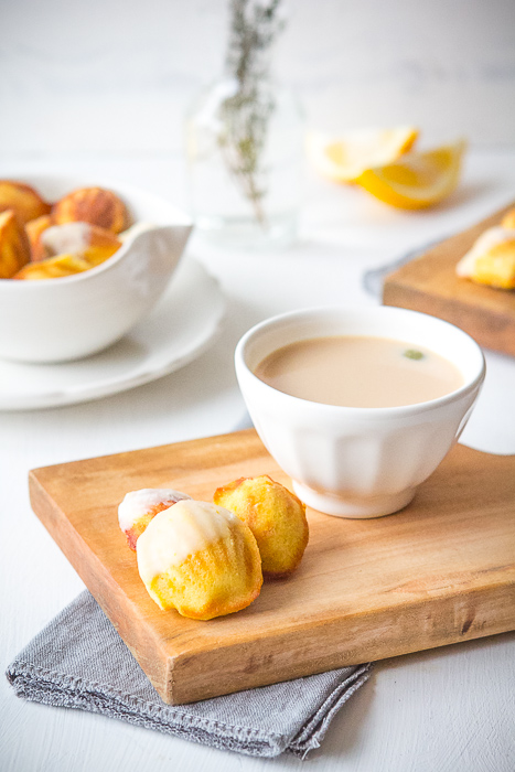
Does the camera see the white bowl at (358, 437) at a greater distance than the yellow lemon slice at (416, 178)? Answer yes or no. No.
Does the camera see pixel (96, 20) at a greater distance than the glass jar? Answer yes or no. Yes.
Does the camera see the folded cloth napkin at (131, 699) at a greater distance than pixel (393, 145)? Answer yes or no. No.
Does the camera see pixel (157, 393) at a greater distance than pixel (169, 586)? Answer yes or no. Yes.
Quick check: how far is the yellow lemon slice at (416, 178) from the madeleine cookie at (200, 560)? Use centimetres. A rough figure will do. 60 cm.
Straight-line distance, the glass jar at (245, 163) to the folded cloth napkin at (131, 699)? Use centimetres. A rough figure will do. 51 cm.
